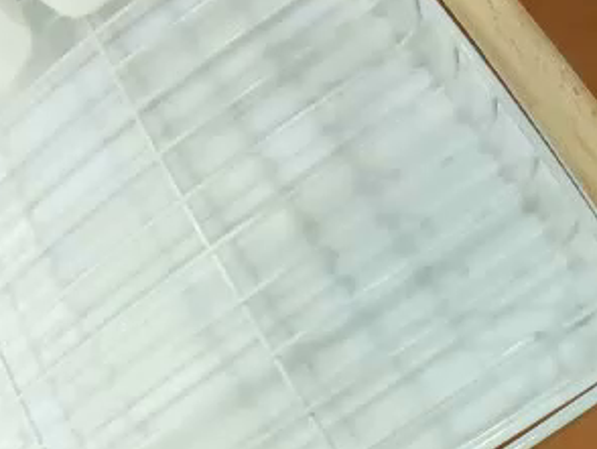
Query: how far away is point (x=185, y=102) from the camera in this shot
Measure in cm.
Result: About 34cm.
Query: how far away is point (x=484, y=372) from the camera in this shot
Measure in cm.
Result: About 27cm.
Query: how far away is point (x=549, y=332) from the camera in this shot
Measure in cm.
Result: About 26cm.
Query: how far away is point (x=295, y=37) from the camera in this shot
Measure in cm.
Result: About 33cm.
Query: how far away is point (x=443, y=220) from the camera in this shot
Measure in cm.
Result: About 29cm.
